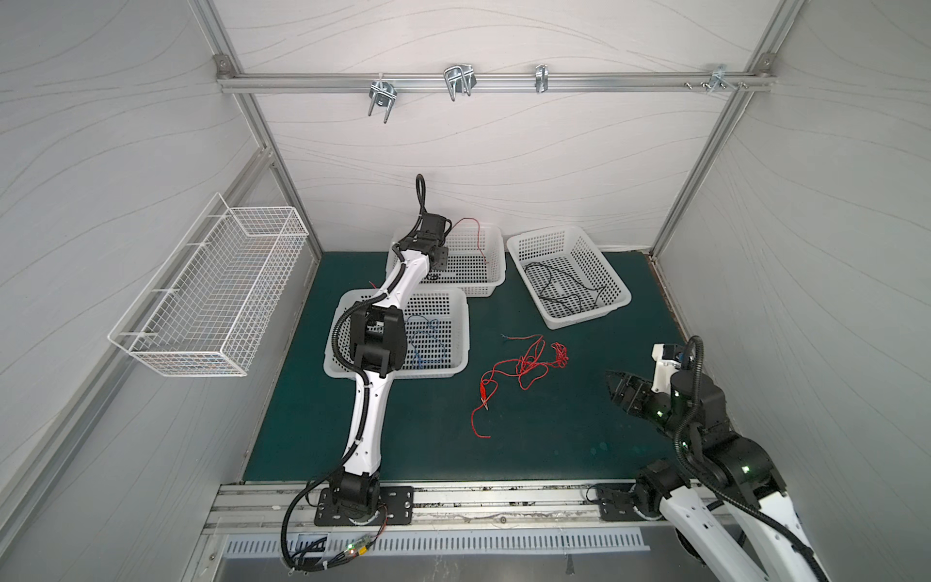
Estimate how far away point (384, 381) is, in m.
0.653
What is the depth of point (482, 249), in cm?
123.2
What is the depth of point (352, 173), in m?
1.035
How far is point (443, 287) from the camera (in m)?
0.997
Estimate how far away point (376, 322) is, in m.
0.683
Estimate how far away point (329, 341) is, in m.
0.897
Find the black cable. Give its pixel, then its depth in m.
(561, 286), 1.143 m
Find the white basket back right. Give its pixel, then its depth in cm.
(541, 258), 122.0 cm
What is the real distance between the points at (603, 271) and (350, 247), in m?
0.856
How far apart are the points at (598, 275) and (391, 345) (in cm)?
72.3
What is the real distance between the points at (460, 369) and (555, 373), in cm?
27.4
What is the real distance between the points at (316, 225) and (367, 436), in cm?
78.6
